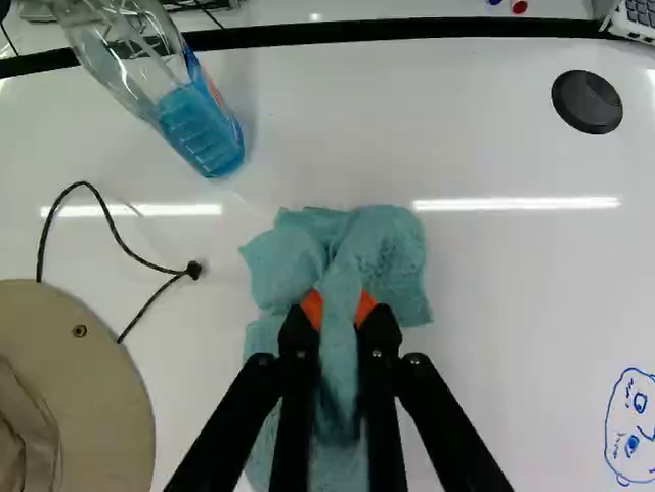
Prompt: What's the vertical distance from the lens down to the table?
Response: 25.4 centimeters

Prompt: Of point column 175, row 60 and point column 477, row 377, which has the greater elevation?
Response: Point column 175, row 60

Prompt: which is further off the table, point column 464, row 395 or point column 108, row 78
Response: Point column 108, row 78

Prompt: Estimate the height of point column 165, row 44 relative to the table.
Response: 12.7 centimeters

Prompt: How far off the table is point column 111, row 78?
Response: 12.9 centimeters

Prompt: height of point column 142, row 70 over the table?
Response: 12.8 centimeters

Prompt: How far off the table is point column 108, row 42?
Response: 14.4 centimeters

